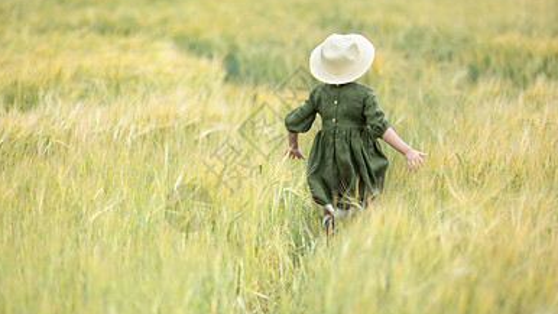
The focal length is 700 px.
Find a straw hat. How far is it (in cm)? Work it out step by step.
Location: (341, 58)
Edges: (311, 68), (373, 48)
Apparent size = √((373 - 311)² + (68 - 48)²) = 65 px
Real size ≈ 29.9 cm
Depth = focal length × real size / apparent size = 700 × 29.9 / 65 = 322.0 cm
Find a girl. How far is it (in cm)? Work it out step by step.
Location: (344, 129)
Edges: (338, 35), (347, 213)
Apparent size = √((347 - 338)² + (213 - 35)²) = 178 px
Real size ≈ 83.4 cm
Depth = focal length × real size / apparent size = 700 × 83.4 / 178 = 328.0 cm
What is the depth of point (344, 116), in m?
3.27
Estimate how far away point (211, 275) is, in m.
2.68
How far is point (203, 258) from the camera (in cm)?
268.9
